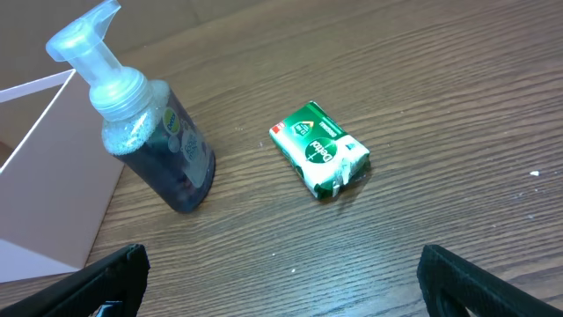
Would moving right or moving left take the gripper away from the green soap packet? left
is the bottle left of your jaws? Return a boolean. true
